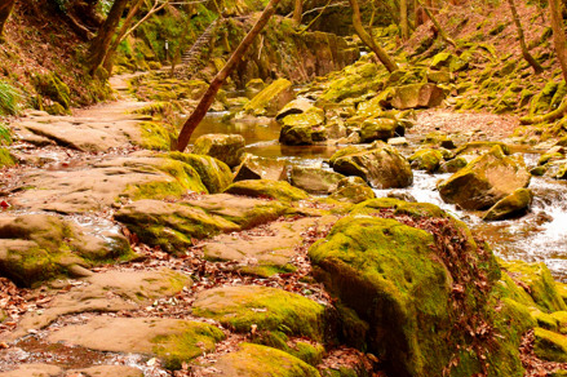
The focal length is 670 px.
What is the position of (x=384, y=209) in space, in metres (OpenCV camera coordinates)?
(0.99, 0.18, 6.63)

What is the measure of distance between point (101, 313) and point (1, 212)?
2.31m

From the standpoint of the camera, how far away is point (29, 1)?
642 inches

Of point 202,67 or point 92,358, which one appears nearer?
point 92,358

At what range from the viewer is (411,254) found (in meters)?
5.69

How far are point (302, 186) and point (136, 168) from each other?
3.97m

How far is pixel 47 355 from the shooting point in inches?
168

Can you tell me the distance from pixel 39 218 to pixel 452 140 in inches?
481

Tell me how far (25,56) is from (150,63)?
12725 mm

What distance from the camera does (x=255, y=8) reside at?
3928 centimetres

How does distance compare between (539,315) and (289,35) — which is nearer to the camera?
(539,315)

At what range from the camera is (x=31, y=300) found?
518 centimetres

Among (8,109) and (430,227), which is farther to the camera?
(8,109)

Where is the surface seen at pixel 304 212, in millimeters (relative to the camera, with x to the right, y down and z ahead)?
(247, 245, 7969)

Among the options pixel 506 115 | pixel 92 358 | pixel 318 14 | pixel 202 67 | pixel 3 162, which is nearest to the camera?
pixel 92 358

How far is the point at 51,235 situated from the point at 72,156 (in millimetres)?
4103

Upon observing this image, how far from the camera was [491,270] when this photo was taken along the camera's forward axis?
6421 mm

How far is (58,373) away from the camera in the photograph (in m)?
4.04

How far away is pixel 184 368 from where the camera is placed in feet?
14.0

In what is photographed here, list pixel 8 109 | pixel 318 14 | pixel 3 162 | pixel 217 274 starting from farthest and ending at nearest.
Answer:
pixel 318 14
pixel 8 109
pixel 3 162
pixel 217 274

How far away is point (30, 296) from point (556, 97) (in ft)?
49.9

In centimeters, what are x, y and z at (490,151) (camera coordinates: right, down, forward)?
(386, -72, 1240)

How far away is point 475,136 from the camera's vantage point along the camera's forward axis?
16871mm
